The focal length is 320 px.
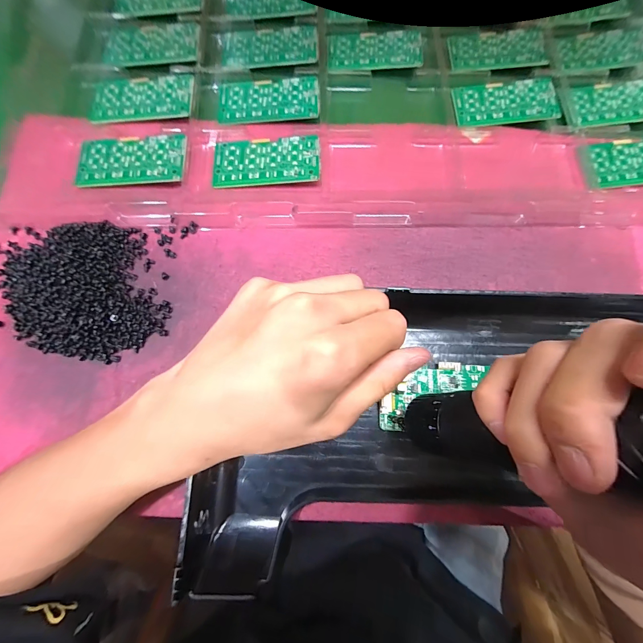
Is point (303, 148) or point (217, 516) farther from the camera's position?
point (303, 148)

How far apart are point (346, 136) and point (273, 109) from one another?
7.3 cm

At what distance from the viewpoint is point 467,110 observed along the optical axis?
1.020 feet

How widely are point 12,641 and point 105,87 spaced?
0.422 meters

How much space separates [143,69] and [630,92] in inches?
18.64

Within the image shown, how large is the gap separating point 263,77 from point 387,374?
1.045 ft

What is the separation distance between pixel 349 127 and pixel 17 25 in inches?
14.11

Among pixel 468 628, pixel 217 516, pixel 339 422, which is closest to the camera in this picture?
pixel 339 422

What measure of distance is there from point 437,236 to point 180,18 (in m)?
0.339

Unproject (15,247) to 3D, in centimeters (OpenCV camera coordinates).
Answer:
(-25.1, -6.0, 26.2)

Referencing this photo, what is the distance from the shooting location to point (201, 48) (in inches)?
12.35

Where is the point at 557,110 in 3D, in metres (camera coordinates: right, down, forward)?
(0.224, -0.200, 0.304)

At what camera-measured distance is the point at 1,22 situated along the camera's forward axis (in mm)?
328

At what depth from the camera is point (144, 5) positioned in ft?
1.088

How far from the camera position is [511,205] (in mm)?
286

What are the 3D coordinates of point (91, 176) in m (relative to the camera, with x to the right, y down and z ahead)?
(-0.199, -0.126, 0.277)

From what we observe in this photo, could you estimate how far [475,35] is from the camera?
33.5cm

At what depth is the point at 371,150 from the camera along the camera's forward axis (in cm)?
29.9

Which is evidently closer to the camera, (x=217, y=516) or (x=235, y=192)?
(x=217, y=516)

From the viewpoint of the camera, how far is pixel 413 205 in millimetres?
283

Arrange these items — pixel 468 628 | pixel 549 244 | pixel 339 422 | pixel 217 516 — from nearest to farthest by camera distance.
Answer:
1. pixel 339 422
2. pixel 217 516
3. pixel 549 244
4. pixel 468 628

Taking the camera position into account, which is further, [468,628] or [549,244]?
[468,628]

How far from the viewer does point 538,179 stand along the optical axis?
29.3cm
